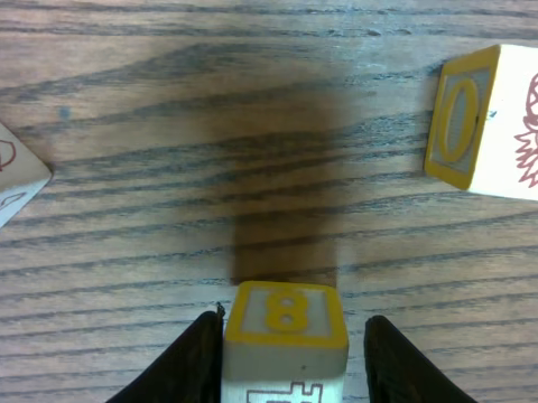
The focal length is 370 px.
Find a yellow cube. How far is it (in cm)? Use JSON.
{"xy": [286, 347], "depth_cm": 7.7}
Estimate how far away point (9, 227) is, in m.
0.105
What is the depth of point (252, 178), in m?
0.103
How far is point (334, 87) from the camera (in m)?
0.098
